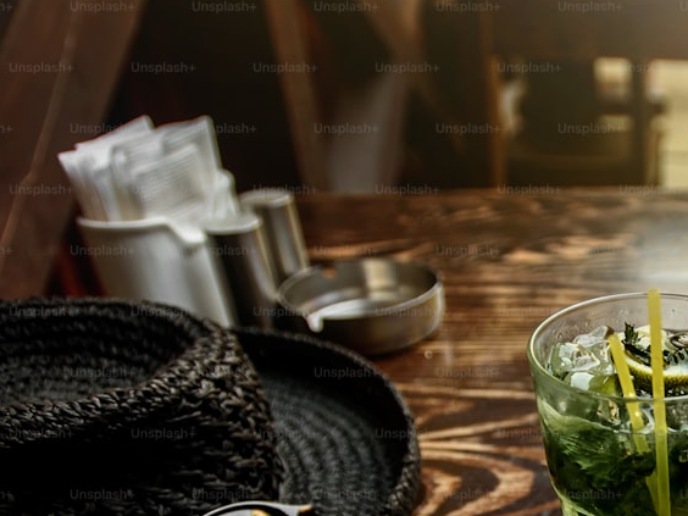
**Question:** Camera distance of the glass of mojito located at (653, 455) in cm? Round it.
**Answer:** 30 cm

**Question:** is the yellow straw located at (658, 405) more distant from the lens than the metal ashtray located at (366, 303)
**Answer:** no

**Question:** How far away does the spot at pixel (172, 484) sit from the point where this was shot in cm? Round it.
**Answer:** 37 cm

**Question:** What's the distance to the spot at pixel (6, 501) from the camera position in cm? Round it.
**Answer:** 34 cm

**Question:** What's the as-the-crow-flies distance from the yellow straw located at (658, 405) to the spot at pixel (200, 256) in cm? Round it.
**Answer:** 34 cm

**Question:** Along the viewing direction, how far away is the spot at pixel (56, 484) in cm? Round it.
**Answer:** 35 cm

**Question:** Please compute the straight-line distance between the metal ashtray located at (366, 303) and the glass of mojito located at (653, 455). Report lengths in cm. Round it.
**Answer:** 35 cm

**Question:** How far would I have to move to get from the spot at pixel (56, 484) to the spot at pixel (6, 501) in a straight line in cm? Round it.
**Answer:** 2 cm

